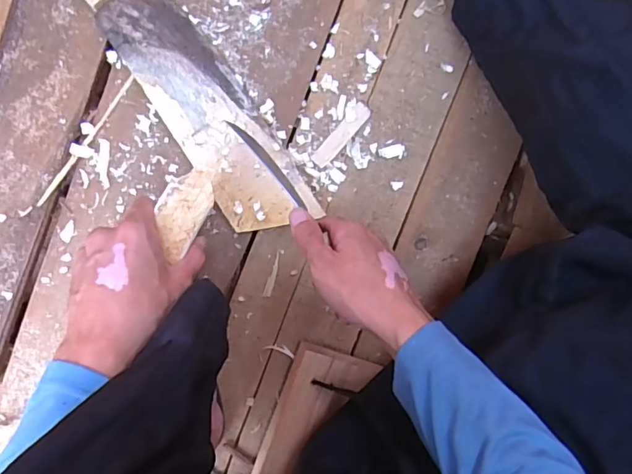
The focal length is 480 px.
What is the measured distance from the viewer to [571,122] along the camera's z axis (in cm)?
36.1

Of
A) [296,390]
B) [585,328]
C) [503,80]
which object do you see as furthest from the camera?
[296,390]

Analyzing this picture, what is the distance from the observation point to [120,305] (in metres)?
0.34

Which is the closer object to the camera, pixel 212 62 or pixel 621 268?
pixel 621 268

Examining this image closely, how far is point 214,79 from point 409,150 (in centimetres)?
21.8

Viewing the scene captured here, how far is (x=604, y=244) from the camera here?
13.22 inches

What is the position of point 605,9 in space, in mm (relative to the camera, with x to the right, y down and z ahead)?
(222, -175, 371)

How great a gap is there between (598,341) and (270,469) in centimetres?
33.8

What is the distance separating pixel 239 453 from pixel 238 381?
0.272 feet

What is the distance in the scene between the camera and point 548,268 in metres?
0.38

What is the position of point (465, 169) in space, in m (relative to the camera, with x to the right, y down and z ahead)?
(0.168, -0.076, 0.542)

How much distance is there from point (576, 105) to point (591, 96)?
0.01 metres

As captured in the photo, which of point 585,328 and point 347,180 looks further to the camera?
point 347,180

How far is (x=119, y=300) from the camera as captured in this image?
1.130 ft

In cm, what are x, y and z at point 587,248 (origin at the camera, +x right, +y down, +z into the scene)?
(19.5, 0.8, 34.6)

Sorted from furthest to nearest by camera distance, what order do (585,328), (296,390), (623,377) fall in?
1. (296,390)
2. (585,328)
3. (623,377)

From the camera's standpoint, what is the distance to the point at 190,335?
0.30 metres

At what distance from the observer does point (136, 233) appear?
0.37 metres

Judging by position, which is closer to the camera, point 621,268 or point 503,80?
point 621,268

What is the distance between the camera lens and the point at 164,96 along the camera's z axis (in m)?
0.47

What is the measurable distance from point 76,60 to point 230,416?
40.8 centimetres

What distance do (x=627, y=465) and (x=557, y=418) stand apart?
0.150ft

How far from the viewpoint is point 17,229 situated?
493 mm
